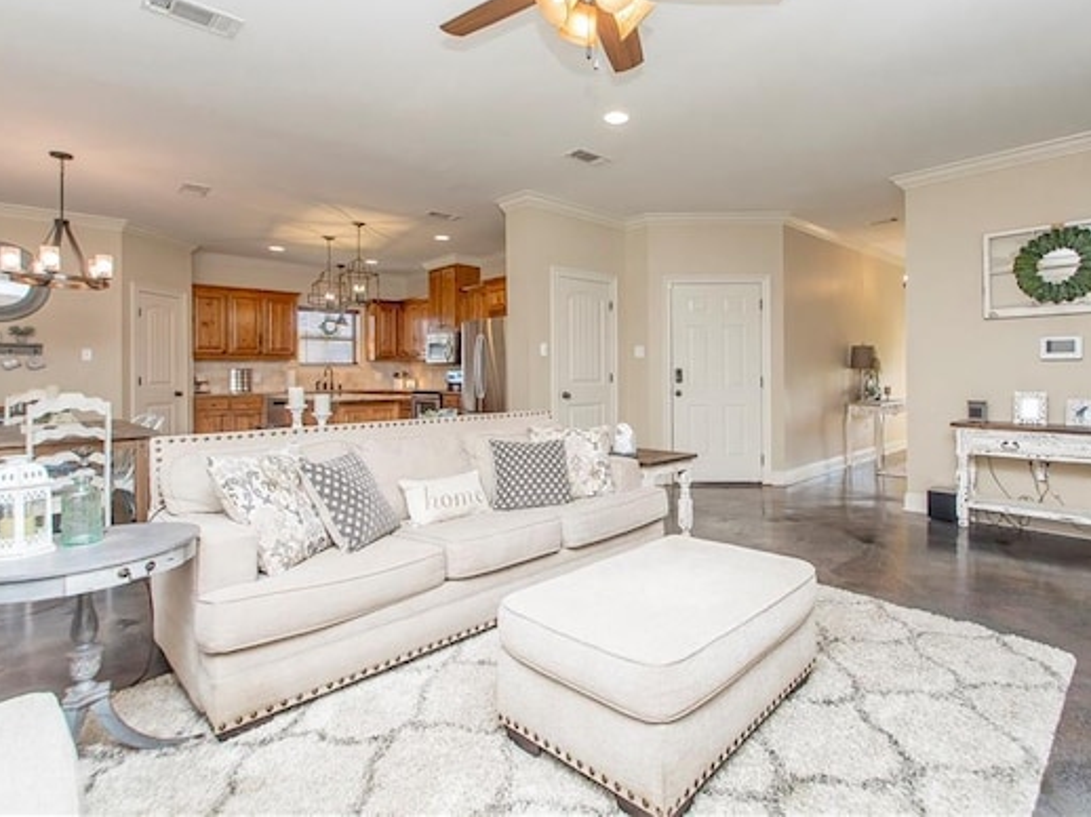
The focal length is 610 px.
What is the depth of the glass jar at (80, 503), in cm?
184.1
